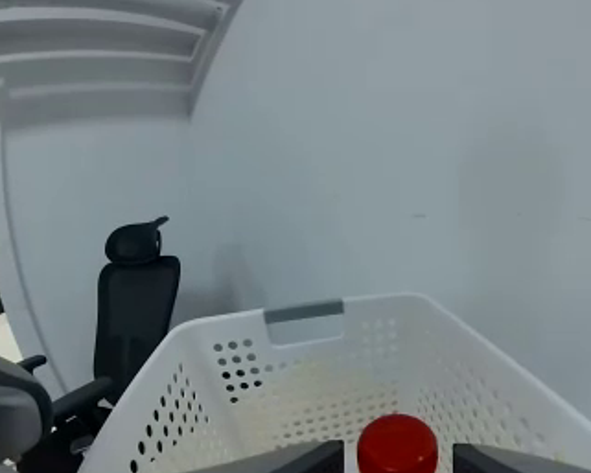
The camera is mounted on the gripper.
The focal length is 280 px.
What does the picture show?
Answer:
A wide-angle view of a white plastic container with holes, a round red object at the bottom of the view, and a black office chair by a pale wall.
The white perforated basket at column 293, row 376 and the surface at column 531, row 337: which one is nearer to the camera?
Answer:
the white perforated basket at column 293, row 376
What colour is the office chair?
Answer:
Black
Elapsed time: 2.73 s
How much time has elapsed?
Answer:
2.73 s
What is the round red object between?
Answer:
The dark gripper fingers
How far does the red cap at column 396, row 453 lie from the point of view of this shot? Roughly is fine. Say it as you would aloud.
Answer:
eight centimetres
